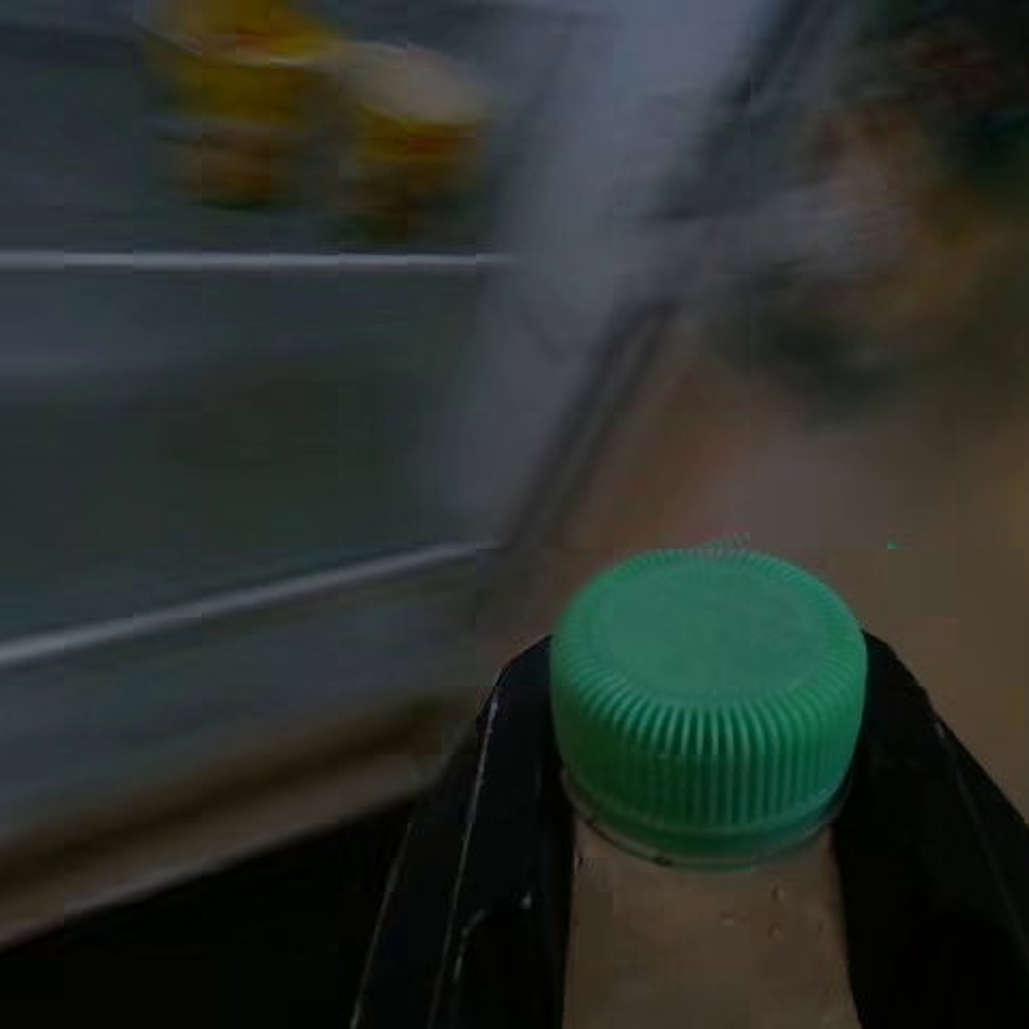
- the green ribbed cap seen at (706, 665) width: 2.7 cm.
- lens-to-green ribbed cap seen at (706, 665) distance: 7.5 cm.
